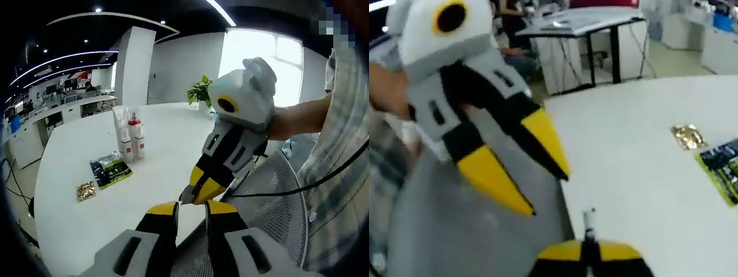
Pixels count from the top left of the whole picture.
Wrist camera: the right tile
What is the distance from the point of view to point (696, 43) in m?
2.533

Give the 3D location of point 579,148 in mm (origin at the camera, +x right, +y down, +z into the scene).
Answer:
(46, 17, 329)

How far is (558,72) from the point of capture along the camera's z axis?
1.833 meters

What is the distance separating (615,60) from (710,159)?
1.966 feet

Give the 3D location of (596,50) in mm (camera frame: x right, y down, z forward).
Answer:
(520, -1211, 2230)

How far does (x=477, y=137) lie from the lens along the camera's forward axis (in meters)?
0.106

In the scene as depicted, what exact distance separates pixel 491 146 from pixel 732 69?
2993mm

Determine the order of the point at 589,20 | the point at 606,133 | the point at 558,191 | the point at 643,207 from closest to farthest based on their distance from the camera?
the point at 643,207 → the point at 558,191 → the point at 606,133 → the point at 589,20

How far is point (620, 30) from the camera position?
159.6 centimetres

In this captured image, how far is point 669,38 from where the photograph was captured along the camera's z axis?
270.3cm

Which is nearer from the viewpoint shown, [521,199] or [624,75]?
[521,199]

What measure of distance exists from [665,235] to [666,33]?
13.005 feet

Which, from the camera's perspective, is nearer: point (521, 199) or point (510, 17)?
point (521, 199)

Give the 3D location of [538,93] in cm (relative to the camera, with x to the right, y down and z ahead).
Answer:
(-18.6, -52.3, 211.1)

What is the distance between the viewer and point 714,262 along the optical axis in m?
0.123

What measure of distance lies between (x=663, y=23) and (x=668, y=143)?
12.819 feet

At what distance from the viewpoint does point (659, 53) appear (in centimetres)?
263.2

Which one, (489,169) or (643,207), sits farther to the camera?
(643,207)

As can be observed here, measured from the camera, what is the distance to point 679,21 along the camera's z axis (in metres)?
2.300

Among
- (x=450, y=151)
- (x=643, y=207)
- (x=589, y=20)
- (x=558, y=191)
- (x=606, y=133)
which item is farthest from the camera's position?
(x=589, y=20)

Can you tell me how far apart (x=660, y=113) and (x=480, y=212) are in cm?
40.7

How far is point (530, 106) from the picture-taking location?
125 mm

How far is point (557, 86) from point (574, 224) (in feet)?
6.066
